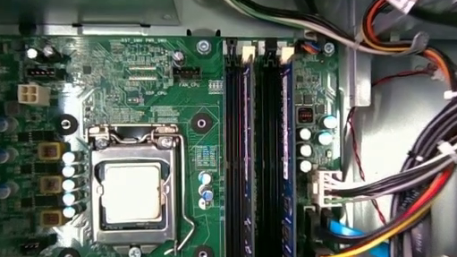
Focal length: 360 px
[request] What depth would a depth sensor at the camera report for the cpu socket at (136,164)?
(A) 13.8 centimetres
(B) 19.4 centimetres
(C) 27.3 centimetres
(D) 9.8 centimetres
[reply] (B) 19.4 centimetres
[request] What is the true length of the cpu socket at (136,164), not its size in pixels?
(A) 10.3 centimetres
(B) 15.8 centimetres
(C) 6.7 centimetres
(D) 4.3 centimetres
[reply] (C) 6.7 centimetres
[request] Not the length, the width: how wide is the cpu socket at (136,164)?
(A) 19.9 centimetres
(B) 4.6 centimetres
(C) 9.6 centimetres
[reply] (B) 4.6 centimetres
